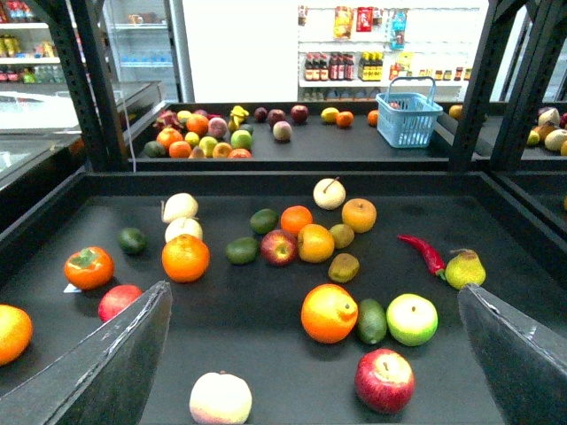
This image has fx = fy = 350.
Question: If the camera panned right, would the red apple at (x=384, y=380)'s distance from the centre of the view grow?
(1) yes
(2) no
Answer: (2) no

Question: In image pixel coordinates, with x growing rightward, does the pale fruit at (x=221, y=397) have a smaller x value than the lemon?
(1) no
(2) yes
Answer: (2) yes

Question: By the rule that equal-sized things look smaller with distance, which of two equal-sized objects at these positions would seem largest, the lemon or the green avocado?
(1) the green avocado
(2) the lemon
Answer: (1) the green avocado

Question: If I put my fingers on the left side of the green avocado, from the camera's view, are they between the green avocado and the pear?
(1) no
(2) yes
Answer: (1) no

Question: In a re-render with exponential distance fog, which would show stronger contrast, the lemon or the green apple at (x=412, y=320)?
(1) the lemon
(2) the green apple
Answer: (2) the green apple

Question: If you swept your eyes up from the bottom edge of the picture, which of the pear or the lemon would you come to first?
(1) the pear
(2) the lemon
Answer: (1) the pear

